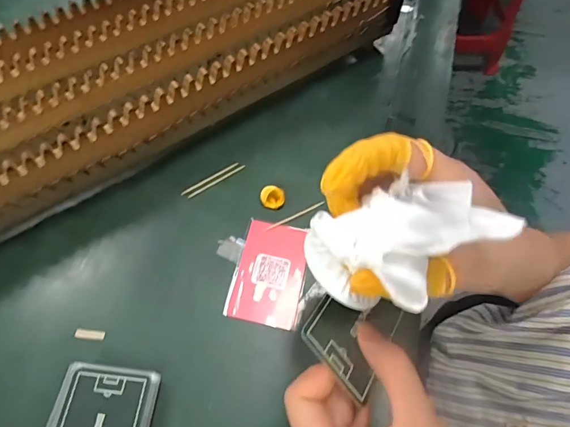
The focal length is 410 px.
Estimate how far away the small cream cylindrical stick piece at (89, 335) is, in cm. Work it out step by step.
Endpoints: (74, 333), (105, 336)
Real size: about 2.4 cm
Size in pixels = sqrt((105 - 74)^2 + (336 - 333)^2) = 31 px
Depth = focal length * real size / size in pixels = 410 * 2.4 / 31 = 31.7 cm
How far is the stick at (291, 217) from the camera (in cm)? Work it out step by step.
Endpoints: (266, 230), (323, 203)
Real size: about 5.7 cm
Size in pixels = sqrt((323 - 266)^2 + (230 - 203)^2) = 63 px
Depth = focal length * real size / size in pixels = 410 * 5.7 / 63 = 37.1 cm
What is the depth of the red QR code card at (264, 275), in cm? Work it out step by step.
Endpoints: (281, 225), (257, 324)
Real size: about 8.5 cm
Size in pixels = sqrt((281 - 257)^2 + (324 - 225)^2) = 102 px
Depth = focal length * real size / size in pixels = 410 * 8.5 / 102 = 34.2 cm
